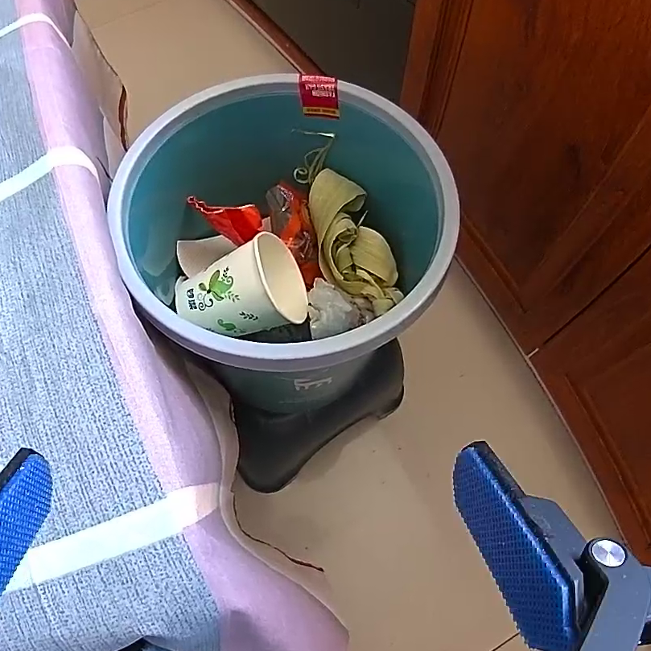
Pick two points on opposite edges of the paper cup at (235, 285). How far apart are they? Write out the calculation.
True span ~ 6.1 cm
Edge pixels: (218, 257), (263, 331)
Apparent span = sqrt((263 - 218)**2 + (331 - 257)**2) = 87 px
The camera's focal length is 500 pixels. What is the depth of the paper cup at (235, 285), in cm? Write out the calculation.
Distance from the camera = focal length * true span / apparent span = 500 * 6.1 / 87 = 35.1 cm
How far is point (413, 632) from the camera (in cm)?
54.8
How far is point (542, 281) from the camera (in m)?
0.515
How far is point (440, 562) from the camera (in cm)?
58.4
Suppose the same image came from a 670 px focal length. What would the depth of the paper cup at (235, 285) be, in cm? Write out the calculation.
Distance from the camera = focal length * true span / apparent span = 670 * 6.1 / 87 = 47.0 cm
